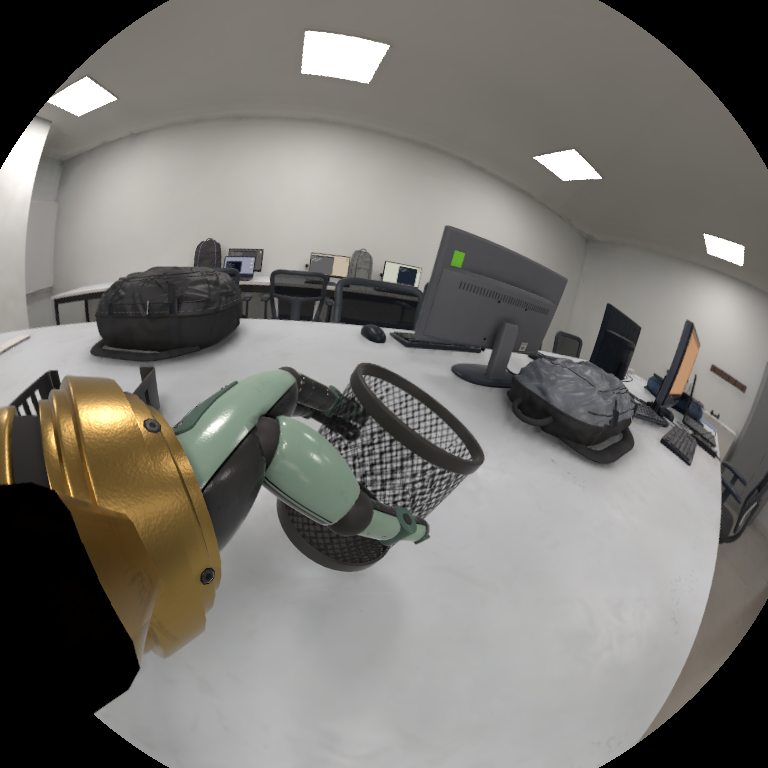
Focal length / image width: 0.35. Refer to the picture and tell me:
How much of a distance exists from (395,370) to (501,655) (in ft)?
1.78

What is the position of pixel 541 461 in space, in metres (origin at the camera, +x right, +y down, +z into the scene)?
(0.248, 0.122, 0.355)

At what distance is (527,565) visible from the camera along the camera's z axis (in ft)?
0.62

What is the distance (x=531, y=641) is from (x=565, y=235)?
205.56 inches

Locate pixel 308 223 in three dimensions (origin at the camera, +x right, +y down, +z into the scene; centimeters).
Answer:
(-81.4, -173.0, 242.0)

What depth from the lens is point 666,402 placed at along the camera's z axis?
1.777 feet

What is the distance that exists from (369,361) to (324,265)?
7.138 ft

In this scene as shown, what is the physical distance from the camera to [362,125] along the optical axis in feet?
6.38

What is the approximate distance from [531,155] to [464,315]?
9.620ft

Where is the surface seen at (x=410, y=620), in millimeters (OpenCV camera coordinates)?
(20, 176, 141)

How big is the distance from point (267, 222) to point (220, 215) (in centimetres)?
56.1

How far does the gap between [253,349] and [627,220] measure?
14.516 ft

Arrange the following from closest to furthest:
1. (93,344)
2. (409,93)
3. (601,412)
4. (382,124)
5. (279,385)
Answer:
(279,385) < (601,412) < (93,344) < (409,93) < (382,124)

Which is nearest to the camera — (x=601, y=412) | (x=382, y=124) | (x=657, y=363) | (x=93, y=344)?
(x=601, y=412)

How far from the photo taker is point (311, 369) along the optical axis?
51.9cm

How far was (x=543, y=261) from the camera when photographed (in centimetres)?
345.0

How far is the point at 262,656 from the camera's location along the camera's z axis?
0.09 meters

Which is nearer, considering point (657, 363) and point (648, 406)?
point (648, 406)

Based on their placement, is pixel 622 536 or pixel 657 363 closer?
pixel 622 536

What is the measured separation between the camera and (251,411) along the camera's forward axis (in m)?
0.07

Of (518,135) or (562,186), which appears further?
(562,186)

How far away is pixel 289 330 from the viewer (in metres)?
0.75

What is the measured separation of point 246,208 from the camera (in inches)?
83.68
